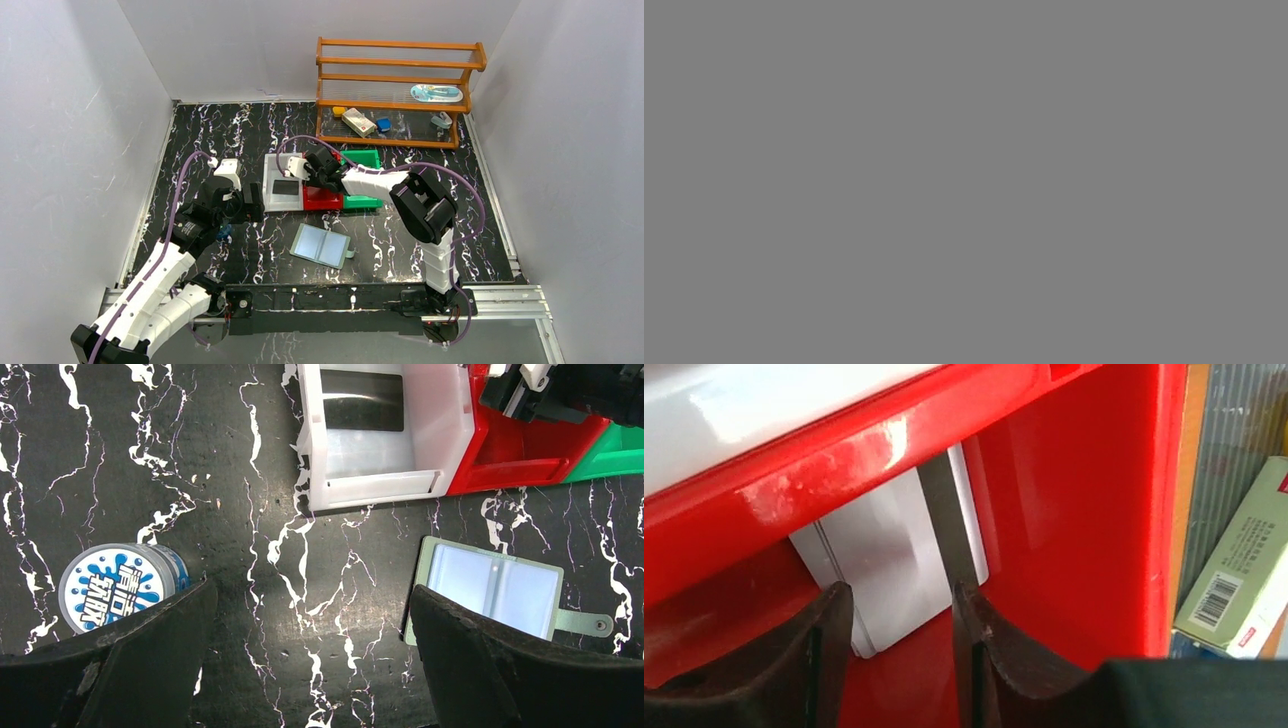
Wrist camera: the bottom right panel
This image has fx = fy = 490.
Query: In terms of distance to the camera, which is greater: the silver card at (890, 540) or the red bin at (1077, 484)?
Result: The silver card is further.
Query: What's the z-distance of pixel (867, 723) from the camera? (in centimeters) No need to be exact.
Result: Estimated at 16 centimeters.
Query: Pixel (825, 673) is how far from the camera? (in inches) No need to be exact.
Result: It's about 4 inches away.
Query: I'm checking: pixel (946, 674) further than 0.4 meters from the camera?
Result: no
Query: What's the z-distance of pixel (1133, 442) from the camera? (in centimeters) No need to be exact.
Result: Pixel (1133, 442) sits about 11 centimeters away.
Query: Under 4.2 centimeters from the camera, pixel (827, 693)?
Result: no
